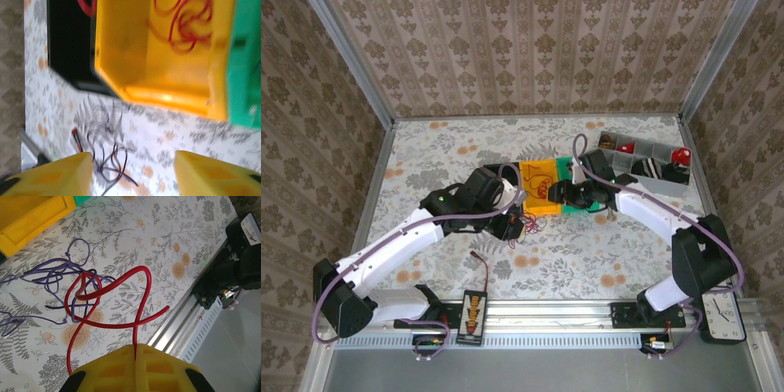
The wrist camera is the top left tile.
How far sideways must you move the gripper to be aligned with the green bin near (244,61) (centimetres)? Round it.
right 6cm

